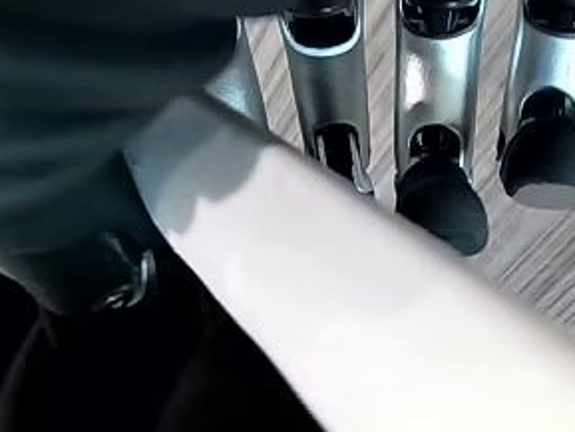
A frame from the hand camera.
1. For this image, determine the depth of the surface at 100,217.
3.4 inches or so.
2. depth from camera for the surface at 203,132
Roughly 3.1 inches from the viewpoint.
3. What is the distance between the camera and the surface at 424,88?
The depth is 5.3 inches.
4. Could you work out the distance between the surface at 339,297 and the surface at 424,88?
That's roughly 3.4 inches.
